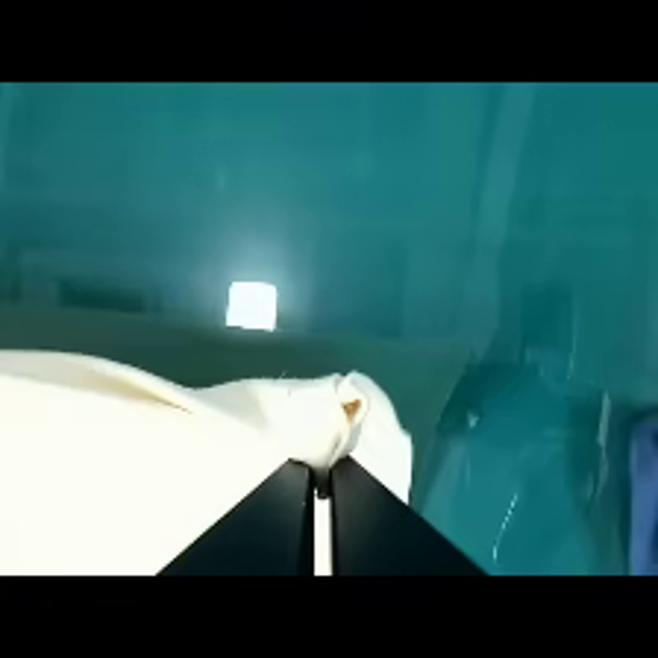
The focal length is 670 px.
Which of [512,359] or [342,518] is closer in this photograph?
[342,518]

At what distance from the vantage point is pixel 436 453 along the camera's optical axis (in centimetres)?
31.8

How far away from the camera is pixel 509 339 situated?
0.307 m

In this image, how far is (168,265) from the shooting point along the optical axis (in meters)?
0.333

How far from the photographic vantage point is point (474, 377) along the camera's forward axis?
31.2 centimetres

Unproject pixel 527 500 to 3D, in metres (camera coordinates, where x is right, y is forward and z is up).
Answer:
(0.112, 0.313, -0.063)

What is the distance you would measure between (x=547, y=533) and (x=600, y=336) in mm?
94

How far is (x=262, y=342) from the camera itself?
0.329m

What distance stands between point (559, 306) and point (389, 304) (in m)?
0.075

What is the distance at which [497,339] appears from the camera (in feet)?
1.011

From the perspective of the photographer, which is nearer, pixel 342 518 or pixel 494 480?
pixel 342 518

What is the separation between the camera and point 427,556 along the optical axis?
0.356 ft

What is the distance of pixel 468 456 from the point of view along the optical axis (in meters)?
0.317

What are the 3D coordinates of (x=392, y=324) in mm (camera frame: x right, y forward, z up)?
(50, 317, 19)

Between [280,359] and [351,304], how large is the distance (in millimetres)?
43

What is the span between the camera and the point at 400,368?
0.318m

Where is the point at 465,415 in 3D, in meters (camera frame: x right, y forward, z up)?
(0.084, 0.315, -0.023)

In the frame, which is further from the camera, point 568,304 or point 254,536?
point 568,304

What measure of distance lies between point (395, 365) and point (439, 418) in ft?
0.106

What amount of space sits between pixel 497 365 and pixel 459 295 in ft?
0.121

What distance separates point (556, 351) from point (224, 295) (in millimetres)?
157
